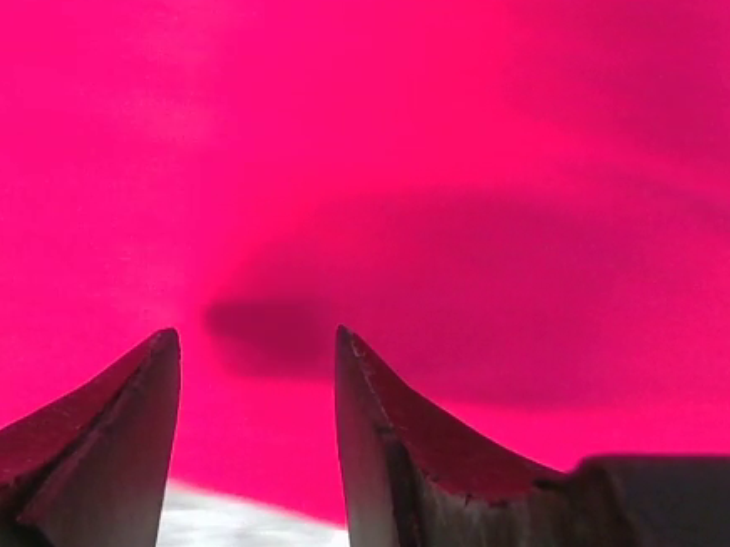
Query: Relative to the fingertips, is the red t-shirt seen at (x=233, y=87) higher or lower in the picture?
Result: Higher.
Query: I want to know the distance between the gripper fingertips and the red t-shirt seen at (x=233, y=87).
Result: Approximately 0.058 m.
